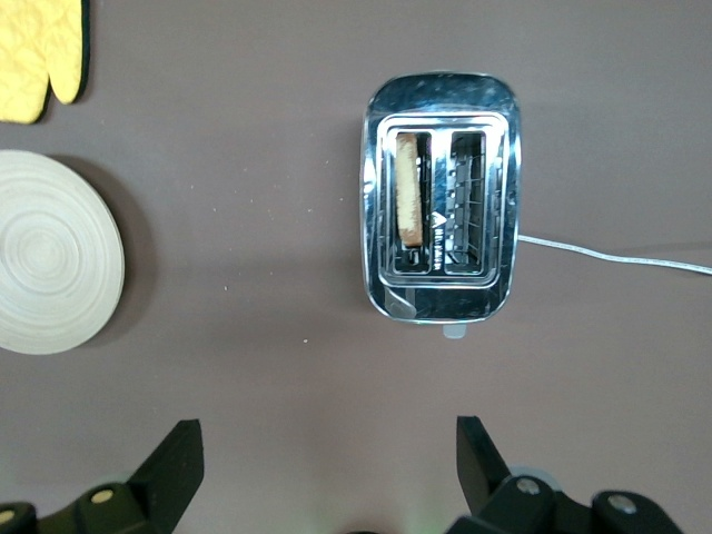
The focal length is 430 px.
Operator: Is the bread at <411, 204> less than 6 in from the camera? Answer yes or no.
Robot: no
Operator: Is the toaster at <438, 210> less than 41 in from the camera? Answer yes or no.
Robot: yes
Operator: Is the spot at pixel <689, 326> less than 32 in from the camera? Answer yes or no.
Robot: yes
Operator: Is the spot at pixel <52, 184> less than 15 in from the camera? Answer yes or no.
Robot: no
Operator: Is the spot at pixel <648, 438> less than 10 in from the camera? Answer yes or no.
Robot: no
